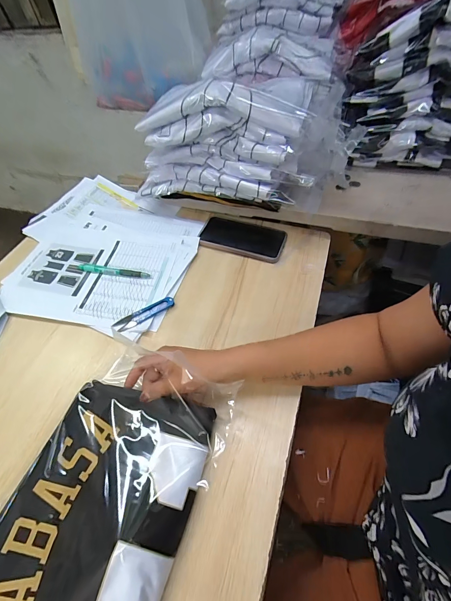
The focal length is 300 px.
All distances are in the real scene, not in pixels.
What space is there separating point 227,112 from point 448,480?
53.2 centimetres

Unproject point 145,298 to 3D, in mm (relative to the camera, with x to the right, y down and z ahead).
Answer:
(-137, -3, 517)

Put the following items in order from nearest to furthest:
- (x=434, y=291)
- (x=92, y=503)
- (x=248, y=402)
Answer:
1. (x=434, y=291)
2. (x=92, y=503)
3. (x=248, y=402)

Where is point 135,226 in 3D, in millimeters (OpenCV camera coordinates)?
(-188, -154, 629)

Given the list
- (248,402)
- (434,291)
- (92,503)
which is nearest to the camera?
(434,291)

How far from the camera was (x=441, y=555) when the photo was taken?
19.0cm

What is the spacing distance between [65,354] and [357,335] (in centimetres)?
42.7

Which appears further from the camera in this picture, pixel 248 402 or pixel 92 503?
pixel 248 402

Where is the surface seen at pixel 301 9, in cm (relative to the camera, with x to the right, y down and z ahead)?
(16.4, -62.6, 64.0)

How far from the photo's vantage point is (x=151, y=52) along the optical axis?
667 mm

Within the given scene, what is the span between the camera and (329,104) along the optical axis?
55.7cm

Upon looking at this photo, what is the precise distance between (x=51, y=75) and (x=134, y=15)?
2.942 ft

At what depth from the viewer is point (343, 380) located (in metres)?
0.376

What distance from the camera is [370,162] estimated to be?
61.1 centimetres

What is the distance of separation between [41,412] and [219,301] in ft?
0.997

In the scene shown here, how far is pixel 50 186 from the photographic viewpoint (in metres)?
1.777

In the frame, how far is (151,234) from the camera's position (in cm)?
60.9

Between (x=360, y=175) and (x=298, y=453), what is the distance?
54.6 centimetres

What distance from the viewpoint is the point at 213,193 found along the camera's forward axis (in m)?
0.572

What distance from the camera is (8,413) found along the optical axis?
42.5 cm

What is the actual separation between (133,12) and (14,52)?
1.019 metres

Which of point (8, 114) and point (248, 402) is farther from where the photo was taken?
point (8, 114)

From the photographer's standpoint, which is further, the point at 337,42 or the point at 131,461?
the point at 337,42
